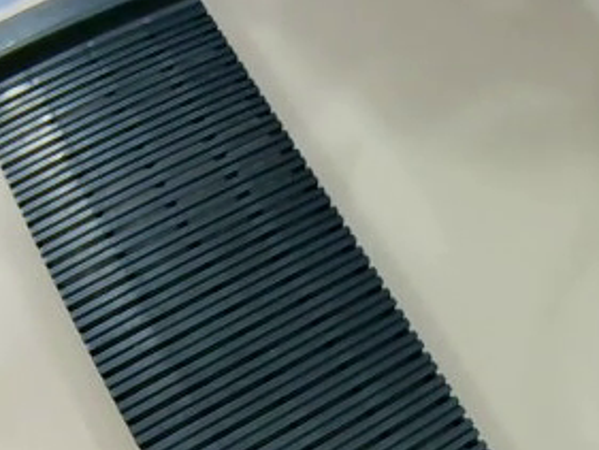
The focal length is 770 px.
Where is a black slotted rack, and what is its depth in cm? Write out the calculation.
Pixel: (231, 325)
Edges: (113, 398), (359, 246)
Span in pixels = sqrt((359 - 113)**2 + (398 - 246)**2) = 289 px
Real span ~ 17.7 cm
Depth = focal length * real span / span in pixels = 770 * 17.7 / 289 = 47.2 cm
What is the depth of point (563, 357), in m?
0.507
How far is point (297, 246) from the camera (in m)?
0.477
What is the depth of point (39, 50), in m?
0.481
